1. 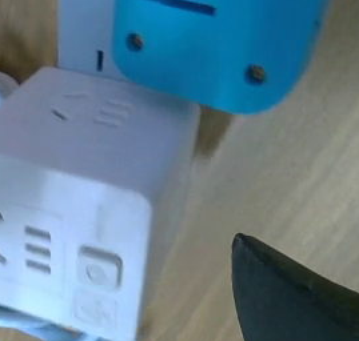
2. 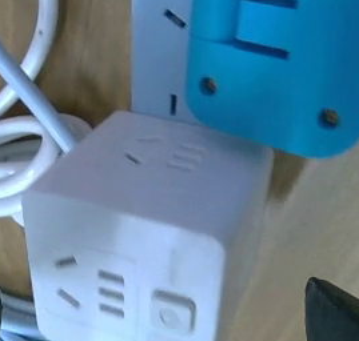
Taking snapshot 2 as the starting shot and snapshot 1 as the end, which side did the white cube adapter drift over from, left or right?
right
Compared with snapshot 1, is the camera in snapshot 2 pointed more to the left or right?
left
